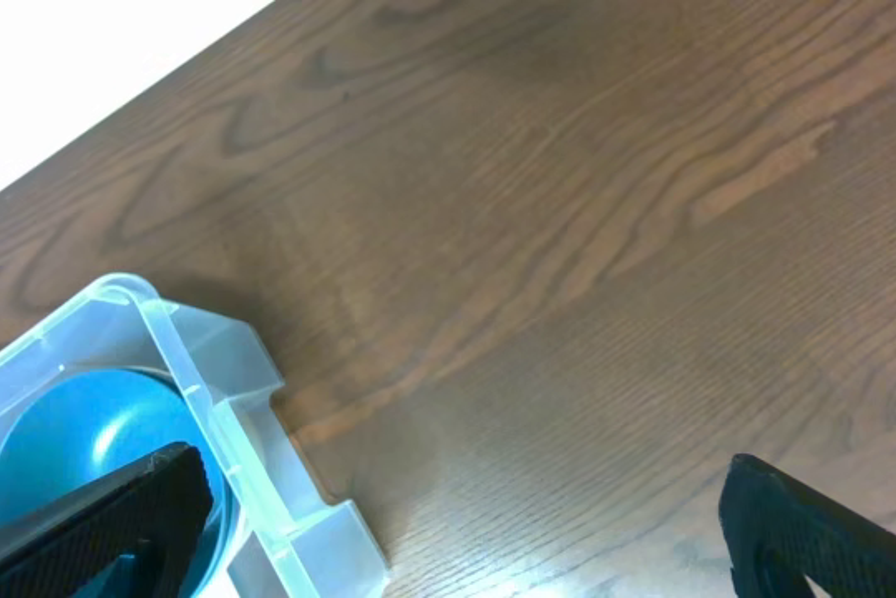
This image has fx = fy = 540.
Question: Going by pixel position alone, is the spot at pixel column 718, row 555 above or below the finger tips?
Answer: In the image, the spot at pixel column 718, row 555 is below the finger tips.

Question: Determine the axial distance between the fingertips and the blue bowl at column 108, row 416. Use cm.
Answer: 24.5 cm along the approach axis.

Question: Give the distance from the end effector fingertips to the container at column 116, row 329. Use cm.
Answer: Looks like 34.1 cm.

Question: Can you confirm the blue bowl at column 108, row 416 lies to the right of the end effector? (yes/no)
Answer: no

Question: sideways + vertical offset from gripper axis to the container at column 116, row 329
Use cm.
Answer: The sideways and vertical offset from the gripper's axis to the container at column 116, row 329 is 22.5 cm to the left and 9.5 cm down.

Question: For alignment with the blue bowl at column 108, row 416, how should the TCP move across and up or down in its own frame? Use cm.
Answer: It's 25.6 cm to the left and 17.0 cm down.

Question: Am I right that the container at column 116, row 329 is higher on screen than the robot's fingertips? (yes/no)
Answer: Yes.

